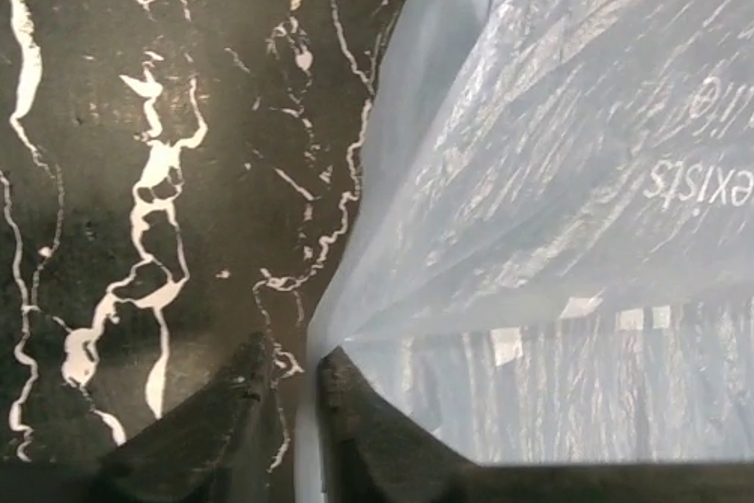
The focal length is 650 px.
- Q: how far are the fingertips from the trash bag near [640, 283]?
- approx. 8.0 inches
